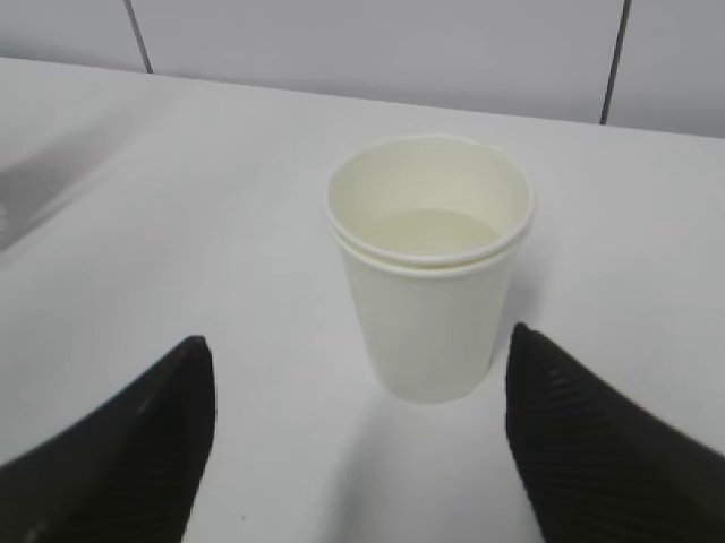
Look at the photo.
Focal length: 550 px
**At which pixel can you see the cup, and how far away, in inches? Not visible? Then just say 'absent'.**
(429, 295), 7.3 inches

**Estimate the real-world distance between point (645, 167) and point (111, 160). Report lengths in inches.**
Straight-line distance, point (645, 167) to point (111, 160): 14.5 inches.

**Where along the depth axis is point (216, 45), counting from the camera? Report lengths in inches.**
The z-distance from the camera to point (216, 45) is 19.2 inches.

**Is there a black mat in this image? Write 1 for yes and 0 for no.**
0

